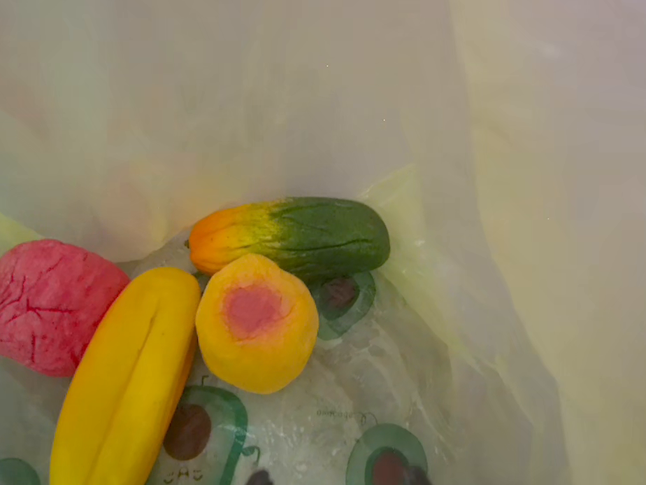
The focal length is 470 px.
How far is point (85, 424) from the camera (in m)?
0.219
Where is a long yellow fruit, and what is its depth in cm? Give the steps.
Location: (132, 371)
Edges: (73, 376), (172, 414)
Size in the image = √((172 - 73)² + (414 - 376)²) = 106 px
True size ≈ 5.0 cm
Depth = focal length × true size / size in the image = 470 × 5.0 / 106 = 22.2 cm
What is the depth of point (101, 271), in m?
0.260
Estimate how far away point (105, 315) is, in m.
0.252
